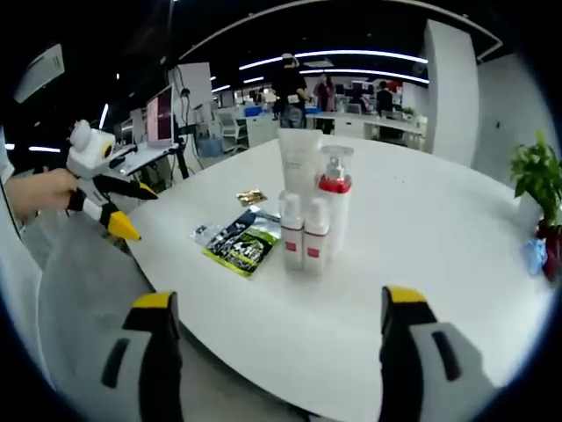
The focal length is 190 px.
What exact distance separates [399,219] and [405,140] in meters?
2.923

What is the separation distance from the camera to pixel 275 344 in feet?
0.558

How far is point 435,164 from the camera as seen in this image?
620mm

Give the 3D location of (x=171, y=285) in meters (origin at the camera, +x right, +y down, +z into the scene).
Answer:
(-0.174, 0.122, 0.244)

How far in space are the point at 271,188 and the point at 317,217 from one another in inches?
12.20

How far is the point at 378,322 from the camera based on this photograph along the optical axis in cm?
17.2

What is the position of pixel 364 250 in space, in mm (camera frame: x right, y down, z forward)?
(143, 67, 279)

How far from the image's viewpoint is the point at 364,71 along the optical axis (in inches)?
146.69

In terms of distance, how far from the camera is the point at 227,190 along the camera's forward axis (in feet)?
1.679

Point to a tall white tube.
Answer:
(299, 170)

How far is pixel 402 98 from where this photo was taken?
11.603 feet

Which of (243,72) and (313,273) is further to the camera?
(243,72)

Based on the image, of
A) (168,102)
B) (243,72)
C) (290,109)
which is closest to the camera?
(168,102)

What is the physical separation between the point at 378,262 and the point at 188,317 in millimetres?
293

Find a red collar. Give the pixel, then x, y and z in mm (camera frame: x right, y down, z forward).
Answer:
[335, 184], at (65, -30, 208)

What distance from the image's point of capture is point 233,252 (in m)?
0.300

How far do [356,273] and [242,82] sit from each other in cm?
557.7

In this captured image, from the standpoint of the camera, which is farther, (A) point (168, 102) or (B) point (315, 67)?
(B) point (315, 67)

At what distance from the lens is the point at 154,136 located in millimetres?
649
